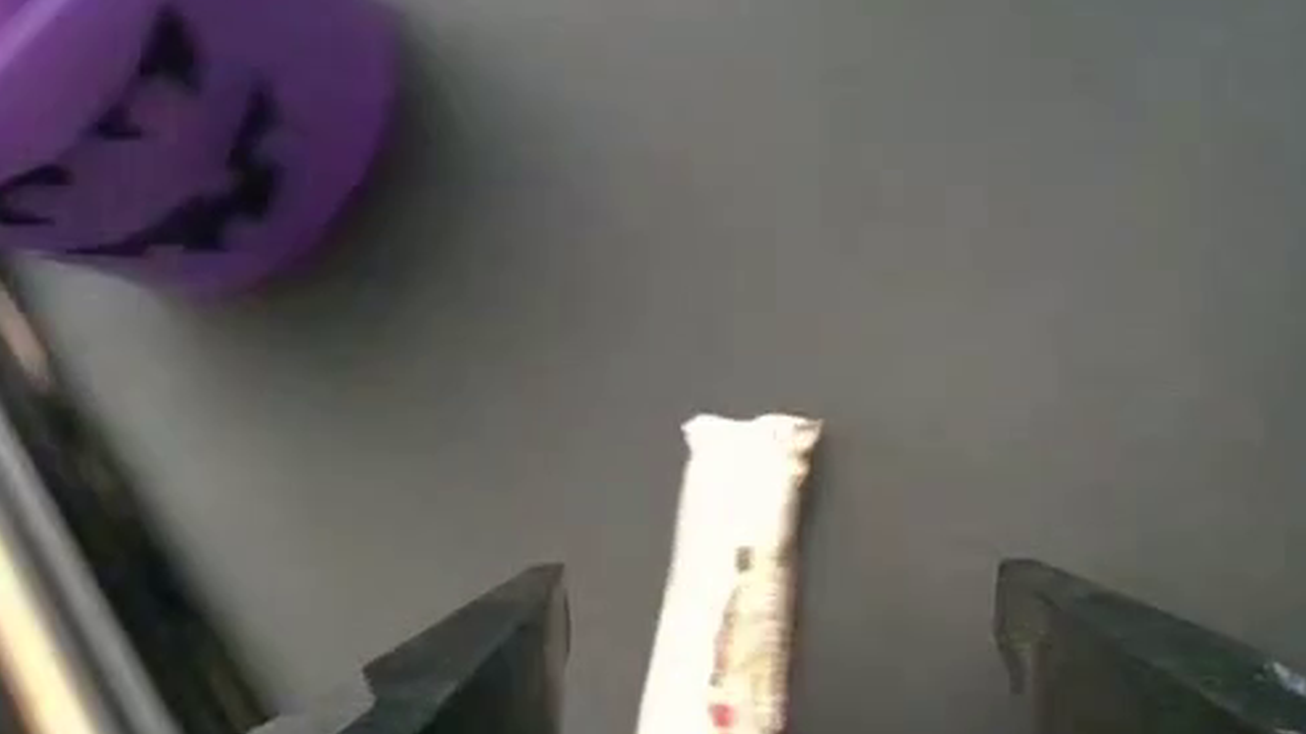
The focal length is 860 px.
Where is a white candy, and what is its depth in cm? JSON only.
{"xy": [732, 629], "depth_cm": 14.9}
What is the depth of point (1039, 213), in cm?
16.4
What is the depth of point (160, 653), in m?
0.21
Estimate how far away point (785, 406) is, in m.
0.17
